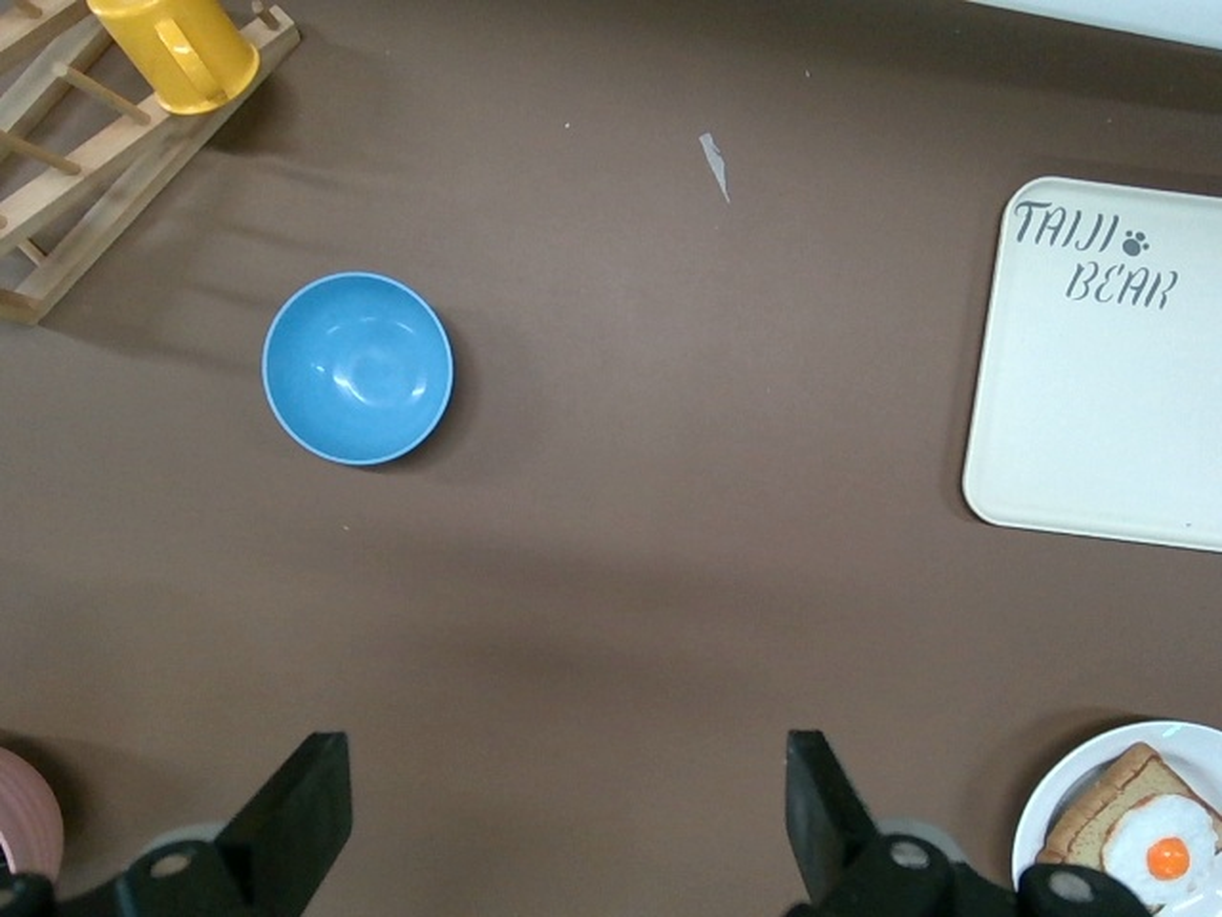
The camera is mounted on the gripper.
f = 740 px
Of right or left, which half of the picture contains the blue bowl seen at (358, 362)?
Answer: Left
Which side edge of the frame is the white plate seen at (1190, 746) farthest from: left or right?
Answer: Left
